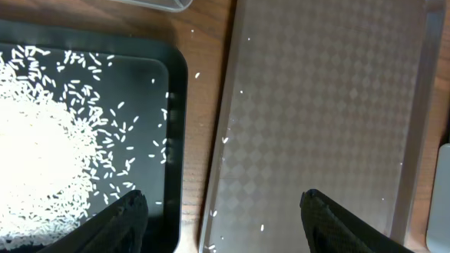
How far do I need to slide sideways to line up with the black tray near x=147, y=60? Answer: left by 67 millimetres
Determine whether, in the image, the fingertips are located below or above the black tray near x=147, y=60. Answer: below
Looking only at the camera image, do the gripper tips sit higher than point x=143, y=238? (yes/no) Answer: yes
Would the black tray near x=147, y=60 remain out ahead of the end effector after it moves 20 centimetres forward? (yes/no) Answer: no
